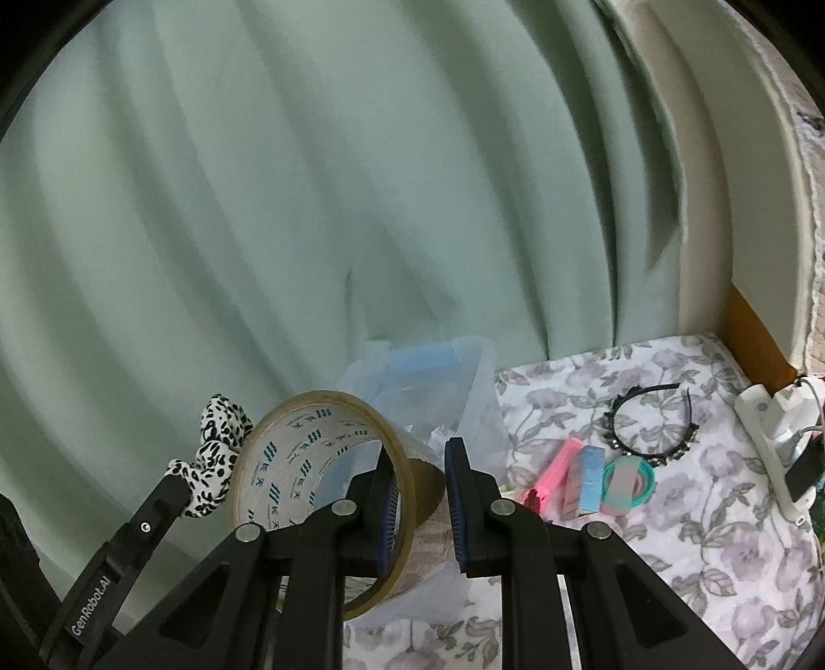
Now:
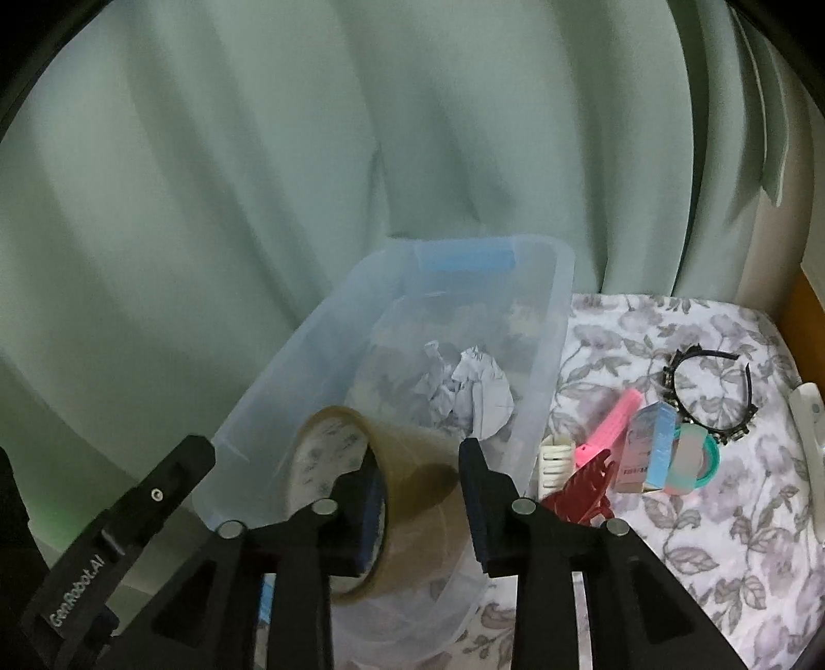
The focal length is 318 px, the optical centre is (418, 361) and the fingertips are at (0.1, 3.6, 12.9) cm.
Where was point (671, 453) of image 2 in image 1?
[604, 483]
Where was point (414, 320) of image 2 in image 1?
[394, 409]
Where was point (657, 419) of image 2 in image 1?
[586, 458]
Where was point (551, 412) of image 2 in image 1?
[509, 467]
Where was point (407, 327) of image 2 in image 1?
[390, 415]
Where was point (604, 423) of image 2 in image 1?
[549, 469]
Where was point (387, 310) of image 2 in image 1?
[373, 403]
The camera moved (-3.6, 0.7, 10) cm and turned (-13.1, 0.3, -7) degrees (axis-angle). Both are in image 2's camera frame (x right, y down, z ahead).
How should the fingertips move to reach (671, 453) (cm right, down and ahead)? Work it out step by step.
Match in image 1: (604, 483)
Lens distortion: too large to triangulate
Depth ~ 20.5 cm
Right of the camera ~ 22.5 cm
Down from the camera ~ 8.2 cm
From the fingertips = (right, down, depth) - fingertips = (22.5, 8.2, 20.5) - (0.1, 3.6, 12.9) = (22.4, 4.6, 7.6) cm
Between the fingers? no
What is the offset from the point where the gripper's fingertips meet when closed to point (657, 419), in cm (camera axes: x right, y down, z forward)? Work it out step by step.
Match in image 1: (586, 458)
Lens distortion: too large to triangulate
Depth ~ 20.4 cm
Right of the camera ~ 19.8 cm
Down from the camera ~ 4.8 cm
From the fingertips = (right, down, depth) - fingertips = (19.8, 4.8, 20.4) - (0.1, 3.6, 12.9) = (19.7, 1.2, 7.5) cm
Between the fingers? no
